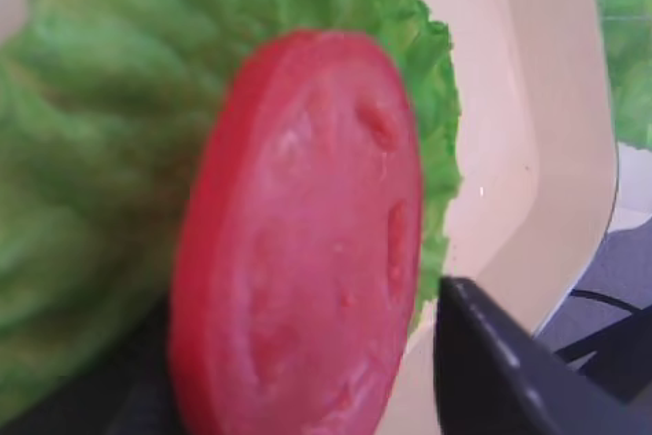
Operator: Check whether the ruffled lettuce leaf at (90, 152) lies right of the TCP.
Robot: no
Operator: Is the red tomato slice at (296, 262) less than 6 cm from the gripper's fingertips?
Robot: yes
